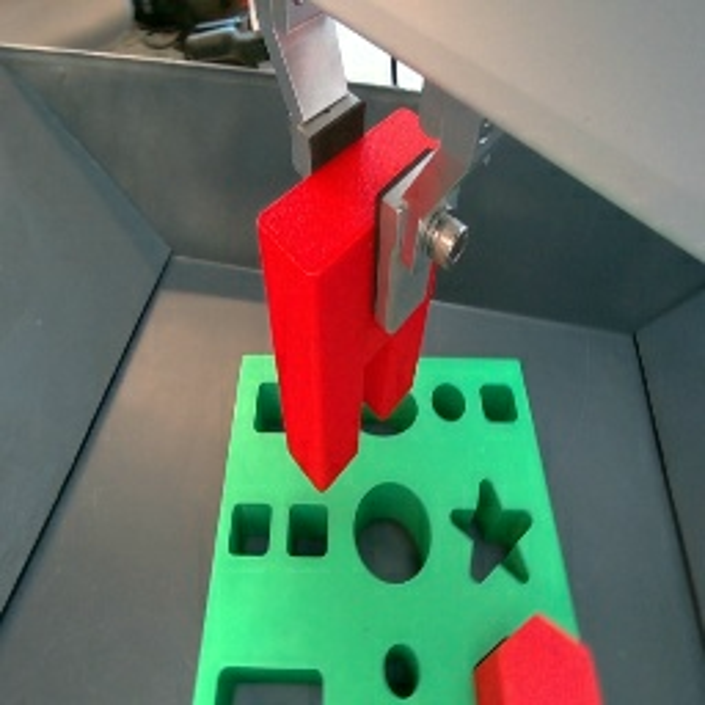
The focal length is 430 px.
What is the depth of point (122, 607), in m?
0.311
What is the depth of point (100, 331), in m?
0.398
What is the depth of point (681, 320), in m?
0.395
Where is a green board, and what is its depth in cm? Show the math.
Position in the image: (370, 601)
Edge pixels: (218, 531), (554, 531)
Size in the image = 554 − 218 = 336 px
Actual size ≈ 22.7 cm
Distance from the camera = focal length × actual size ÷ size in the image = 430 × 22.7 ÷ 336 = 29.1 cm
